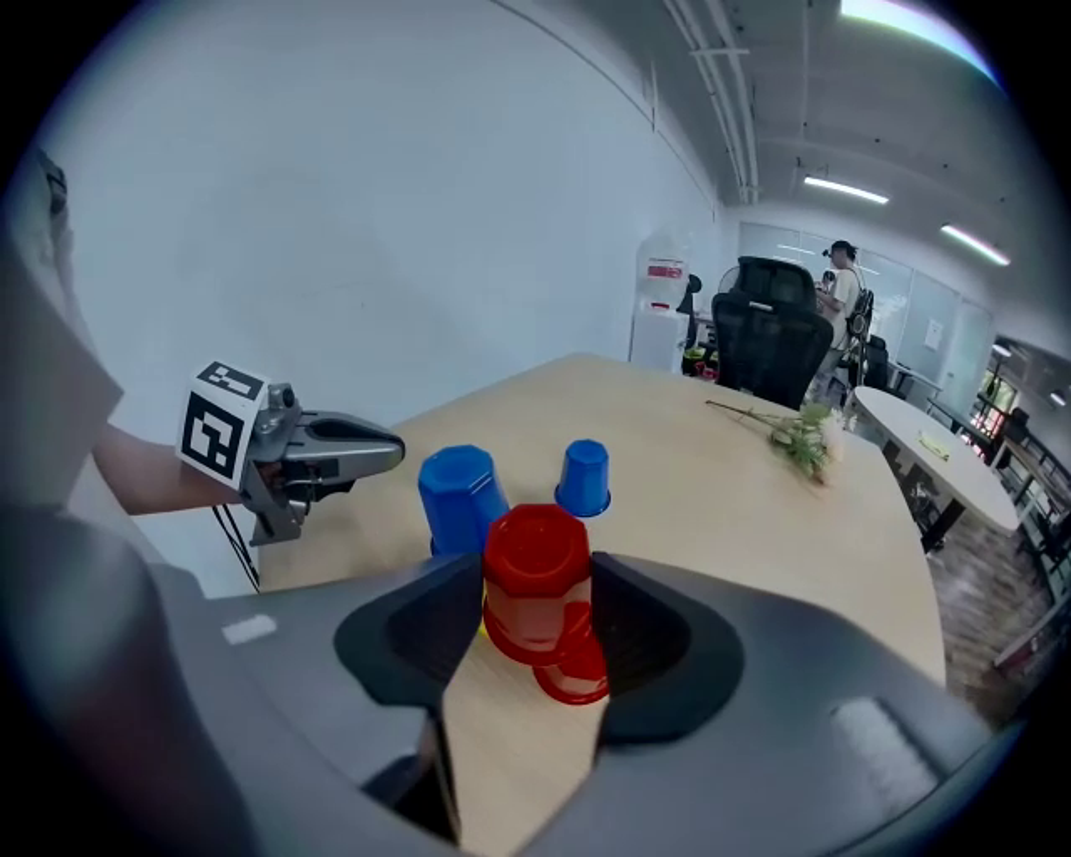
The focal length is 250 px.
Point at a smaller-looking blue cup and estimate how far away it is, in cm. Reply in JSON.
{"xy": [584, 477], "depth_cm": 27.6}
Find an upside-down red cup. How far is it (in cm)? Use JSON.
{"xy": [536, 588], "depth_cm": 9.1}
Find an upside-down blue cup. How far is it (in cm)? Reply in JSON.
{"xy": [461, 494], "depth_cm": 13.4}
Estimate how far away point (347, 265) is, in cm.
41.5
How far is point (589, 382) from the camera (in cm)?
65.8
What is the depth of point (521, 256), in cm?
73.1
